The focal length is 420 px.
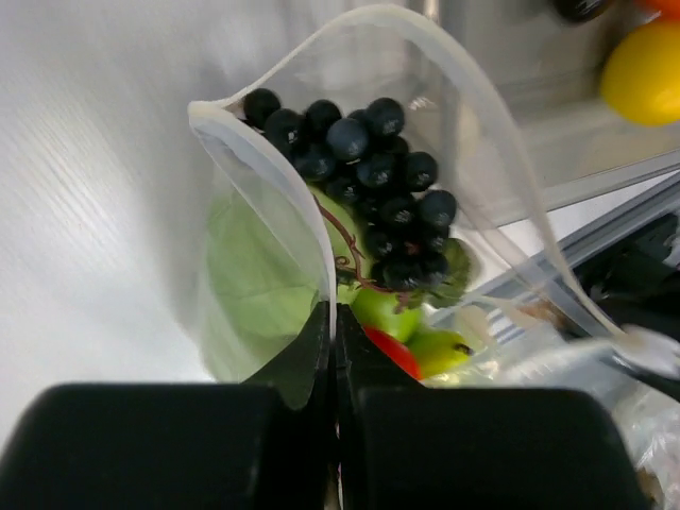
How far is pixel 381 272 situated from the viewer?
0.190 meters

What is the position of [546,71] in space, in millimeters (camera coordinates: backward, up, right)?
(-360, 164, 180)

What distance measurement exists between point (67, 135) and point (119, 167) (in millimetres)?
32

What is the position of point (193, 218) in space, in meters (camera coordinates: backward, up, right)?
(-0.290, 0.028, -0.104)

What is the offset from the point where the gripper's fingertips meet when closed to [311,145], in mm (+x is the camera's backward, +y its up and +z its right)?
(-35, 70, -11)

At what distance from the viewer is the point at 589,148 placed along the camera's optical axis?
1.264ft

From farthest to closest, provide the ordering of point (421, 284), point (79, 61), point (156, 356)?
point (156, 356) → point (79, 61) → point (421, 284)

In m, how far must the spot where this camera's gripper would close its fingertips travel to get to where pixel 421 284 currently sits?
0.051

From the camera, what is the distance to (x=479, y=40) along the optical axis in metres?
0.322

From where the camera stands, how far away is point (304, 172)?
0.607 feet

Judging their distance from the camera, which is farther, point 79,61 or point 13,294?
point 13,294

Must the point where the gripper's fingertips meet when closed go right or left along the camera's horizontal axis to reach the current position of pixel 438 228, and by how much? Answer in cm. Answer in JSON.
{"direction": "right", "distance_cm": 4.5}

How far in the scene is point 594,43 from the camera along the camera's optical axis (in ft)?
1.204

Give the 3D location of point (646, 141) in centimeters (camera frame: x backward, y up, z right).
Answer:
(-35.7, 10.2, 26.6)

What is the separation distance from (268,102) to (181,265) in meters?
0.157

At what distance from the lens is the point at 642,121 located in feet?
1.119

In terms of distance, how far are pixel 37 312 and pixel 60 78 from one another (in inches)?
5.96

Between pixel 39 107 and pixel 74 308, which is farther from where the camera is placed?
pixel 74 308

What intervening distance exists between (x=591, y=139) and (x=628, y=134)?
1.16 inches

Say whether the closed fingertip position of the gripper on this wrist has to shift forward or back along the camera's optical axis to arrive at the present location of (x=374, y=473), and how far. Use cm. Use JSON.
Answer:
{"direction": "back", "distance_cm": 11.5}

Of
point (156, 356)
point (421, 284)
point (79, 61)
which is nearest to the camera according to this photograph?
point (421, 284)

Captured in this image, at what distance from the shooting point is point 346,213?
7.51 inches

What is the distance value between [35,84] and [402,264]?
22.2 centimetres

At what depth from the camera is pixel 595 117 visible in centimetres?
40.4

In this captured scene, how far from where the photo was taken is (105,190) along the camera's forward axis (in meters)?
0.260

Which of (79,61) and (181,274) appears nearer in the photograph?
(79,61)

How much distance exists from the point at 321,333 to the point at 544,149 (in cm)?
37.0
